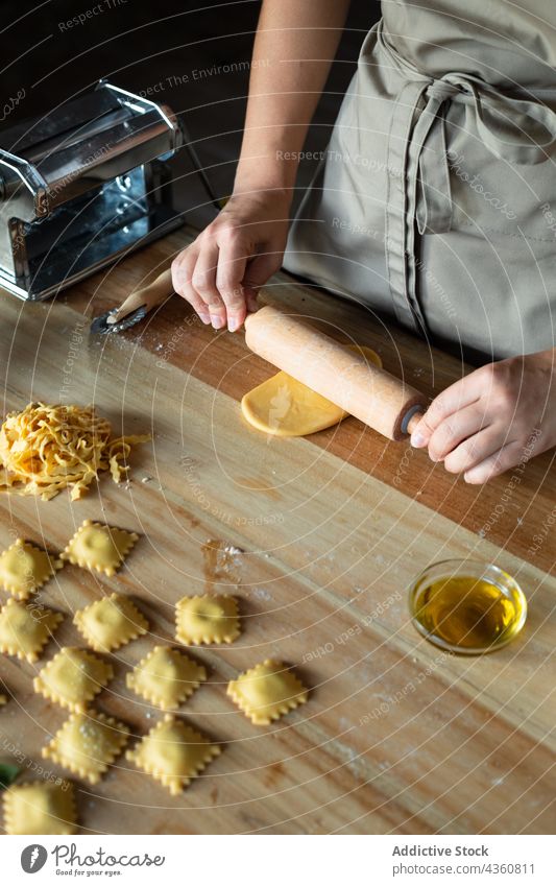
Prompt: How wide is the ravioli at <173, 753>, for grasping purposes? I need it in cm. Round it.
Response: I'd estimate 6 cm.

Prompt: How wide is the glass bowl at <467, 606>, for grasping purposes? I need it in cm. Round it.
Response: I'd estimate 9 cm.

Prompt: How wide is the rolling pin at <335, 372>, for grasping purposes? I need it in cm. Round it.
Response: I'd estimate 4 cm.

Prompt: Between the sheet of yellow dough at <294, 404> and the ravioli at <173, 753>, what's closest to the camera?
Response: The ravioli is closer to the camera.

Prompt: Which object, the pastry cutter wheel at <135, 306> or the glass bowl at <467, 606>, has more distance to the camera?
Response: That would be the pastry cutter wheel.

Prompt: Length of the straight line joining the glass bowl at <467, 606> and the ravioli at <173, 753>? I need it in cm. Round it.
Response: Just about 24 cm.

